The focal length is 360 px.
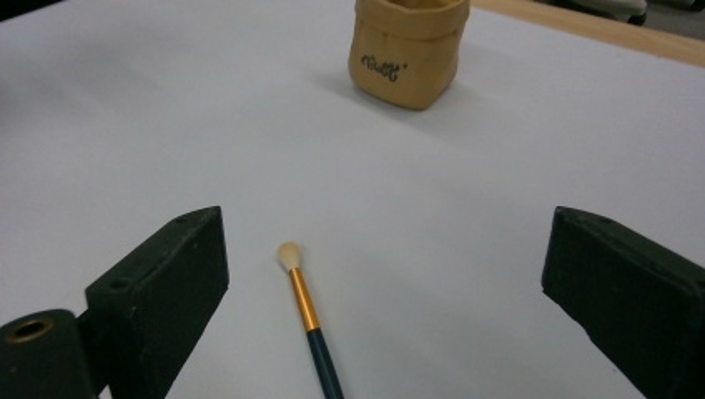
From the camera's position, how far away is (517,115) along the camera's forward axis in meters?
0.27

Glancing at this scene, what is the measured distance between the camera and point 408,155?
0.808ft

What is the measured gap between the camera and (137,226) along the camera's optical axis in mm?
220

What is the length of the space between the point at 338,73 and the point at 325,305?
0.21 meters

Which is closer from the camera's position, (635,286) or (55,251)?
(635,286)

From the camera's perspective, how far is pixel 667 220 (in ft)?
0.66

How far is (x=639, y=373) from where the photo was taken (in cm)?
7.1

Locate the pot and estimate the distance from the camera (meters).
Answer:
(406,54), 0.242 meters

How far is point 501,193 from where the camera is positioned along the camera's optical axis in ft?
0.72

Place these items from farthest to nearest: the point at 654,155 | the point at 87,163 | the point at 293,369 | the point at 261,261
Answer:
1. the point at 87,163
2. the point at 654,155
3. the point at 261,261
4. the point at 293,369

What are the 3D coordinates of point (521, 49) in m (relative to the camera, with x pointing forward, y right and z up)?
(0.326, 0.154, 0.136)

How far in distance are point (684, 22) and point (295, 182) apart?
2.04 m

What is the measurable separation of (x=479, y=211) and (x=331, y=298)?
0.10 m

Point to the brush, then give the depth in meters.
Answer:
(306,316), 0.175 meters

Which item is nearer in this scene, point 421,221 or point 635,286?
point 635,286

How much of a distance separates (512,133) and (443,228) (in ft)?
0.33

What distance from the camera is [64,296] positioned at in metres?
0.19

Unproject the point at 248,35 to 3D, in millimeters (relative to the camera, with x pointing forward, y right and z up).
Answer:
(370, -106, 168)

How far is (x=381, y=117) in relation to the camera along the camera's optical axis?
274 millimetres
